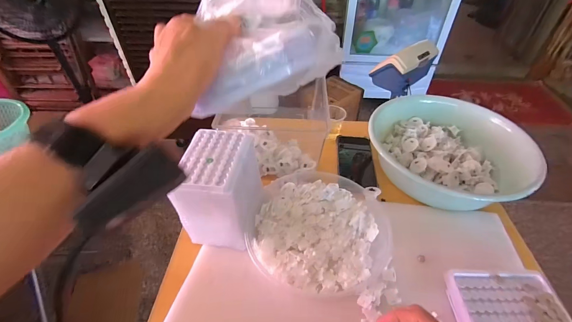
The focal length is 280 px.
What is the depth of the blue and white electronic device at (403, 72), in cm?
107.9
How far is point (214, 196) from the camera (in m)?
0.406
